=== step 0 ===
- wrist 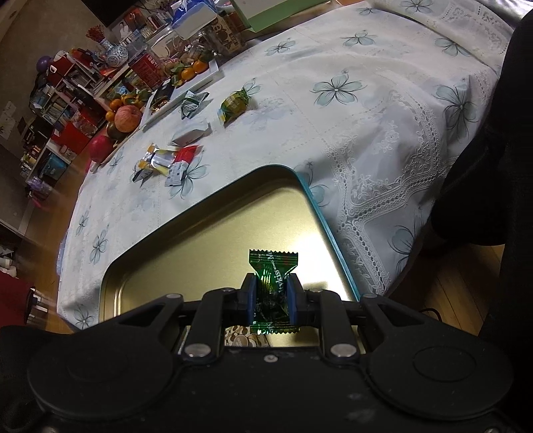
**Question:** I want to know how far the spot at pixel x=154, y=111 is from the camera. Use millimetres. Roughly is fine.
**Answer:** It's 569 millimeters away.

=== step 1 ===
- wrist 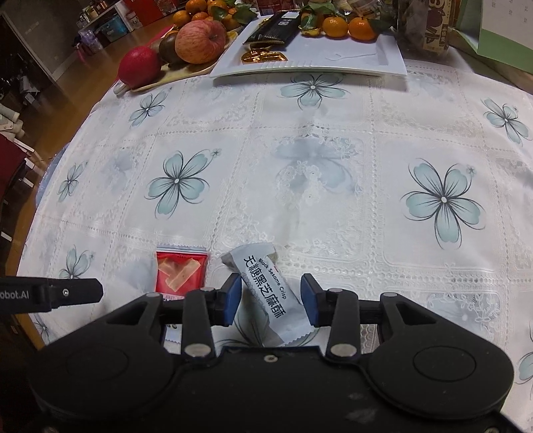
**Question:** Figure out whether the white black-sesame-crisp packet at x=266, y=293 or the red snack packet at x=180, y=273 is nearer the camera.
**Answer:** Pretty sure it's the white black-sesame-crisp packet.

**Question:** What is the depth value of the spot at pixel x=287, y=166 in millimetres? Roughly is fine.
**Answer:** Roughly 218 millimeters.

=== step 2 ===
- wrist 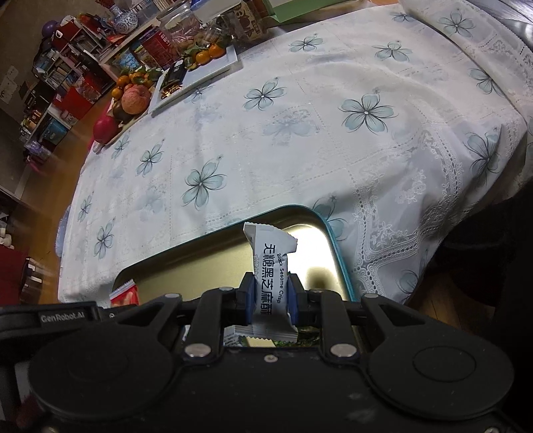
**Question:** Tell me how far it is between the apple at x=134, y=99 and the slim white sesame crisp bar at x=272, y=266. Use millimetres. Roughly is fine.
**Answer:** 611 millimeters

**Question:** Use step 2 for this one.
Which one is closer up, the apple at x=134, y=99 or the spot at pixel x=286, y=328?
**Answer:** the spot at pixel x=286, y=328

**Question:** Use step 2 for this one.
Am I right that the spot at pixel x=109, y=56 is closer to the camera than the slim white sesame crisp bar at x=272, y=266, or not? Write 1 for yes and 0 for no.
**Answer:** 0

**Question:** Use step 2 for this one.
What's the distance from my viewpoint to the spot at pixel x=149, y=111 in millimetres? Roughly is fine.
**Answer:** 513 millimeters.

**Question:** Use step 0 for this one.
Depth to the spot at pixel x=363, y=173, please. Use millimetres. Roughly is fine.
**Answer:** The spot at pixel x=363, y=173 sits about 231 millimeters away.

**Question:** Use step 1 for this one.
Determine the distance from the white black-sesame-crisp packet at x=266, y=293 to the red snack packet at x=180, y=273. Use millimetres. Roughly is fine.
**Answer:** Around 84 millimeters.

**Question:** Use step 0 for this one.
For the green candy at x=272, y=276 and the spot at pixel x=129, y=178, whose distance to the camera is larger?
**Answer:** The spot at pixel x=129, y=178 is the more distant one.

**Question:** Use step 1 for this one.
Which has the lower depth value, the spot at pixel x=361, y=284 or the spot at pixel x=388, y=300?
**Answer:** The spot at pixel x=388, y=300, by the look of it.

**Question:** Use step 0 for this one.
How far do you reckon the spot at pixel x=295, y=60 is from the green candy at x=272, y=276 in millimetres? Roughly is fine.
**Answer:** I get 420 millimeters.

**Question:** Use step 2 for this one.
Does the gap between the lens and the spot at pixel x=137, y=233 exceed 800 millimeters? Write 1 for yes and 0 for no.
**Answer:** 0

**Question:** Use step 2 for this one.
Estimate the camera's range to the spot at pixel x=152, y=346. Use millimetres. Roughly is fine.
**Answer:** 53 millimeters or so.

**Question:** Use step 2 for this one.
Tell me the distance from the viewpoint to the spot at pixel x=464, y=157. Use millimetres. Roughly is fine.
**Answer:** That's 207 millimeters.

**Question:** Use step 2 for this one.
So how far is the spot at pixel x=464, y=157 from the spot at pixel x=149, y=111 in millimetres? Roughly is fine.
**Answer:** Approximately 627 millimeters.

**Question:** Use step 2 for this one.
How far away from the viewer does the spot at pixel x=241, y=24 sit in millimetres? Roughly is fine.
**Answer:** Maybe 441 millimeters.

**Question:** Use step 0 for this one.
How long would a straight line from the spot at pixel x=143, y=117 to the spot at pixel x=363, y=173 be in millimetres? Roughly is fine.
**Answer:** 606 millimeters

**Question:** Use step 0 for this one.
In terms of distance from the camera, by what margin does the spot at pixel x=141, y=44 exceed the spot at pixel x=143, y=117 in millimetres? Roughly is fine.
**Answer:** The spot at pixel x=141, y=44 is 1375 millimeters farther back.

